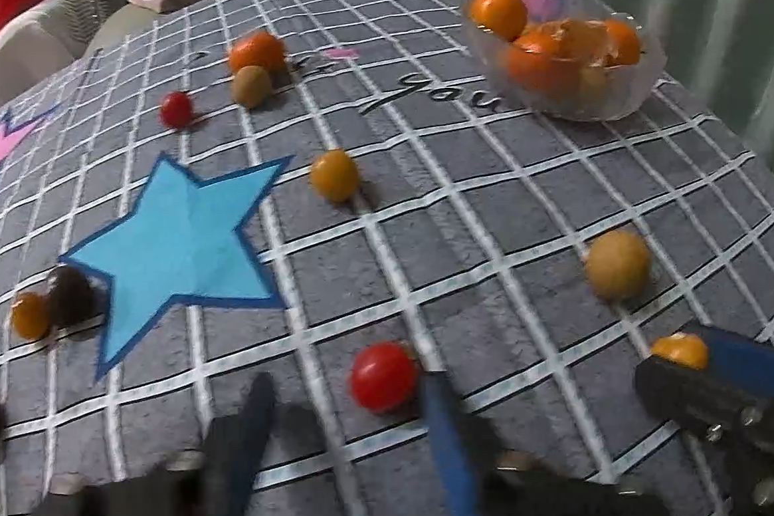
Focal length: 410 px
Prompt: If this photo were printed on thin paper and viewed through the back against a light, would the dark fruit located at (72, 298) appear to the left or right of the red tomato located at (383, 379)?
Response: Right.

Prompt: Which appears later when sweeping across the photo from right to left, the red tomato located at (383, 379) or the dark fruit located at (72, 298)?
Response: The dark fruit.

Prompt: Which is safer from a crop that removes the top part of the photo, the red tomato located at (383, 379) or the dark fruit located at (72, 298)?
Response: The red tomato.

